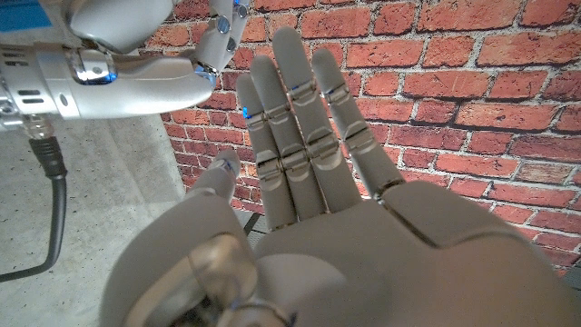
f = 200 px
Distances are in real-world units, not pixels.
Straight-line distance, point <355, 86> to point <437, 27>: 20.9 cm.
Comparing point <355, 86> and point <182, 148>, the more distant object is point <182, 148>.
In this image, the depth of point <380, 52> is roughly 53.1 cm.
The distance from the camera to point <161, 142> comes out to 97.3 cm.
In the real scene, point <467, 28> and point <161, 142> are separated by 115.0 cm, point to point.
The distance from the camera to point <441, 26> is 47.1 cm.
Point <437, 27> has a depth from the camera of 47.4 cm.
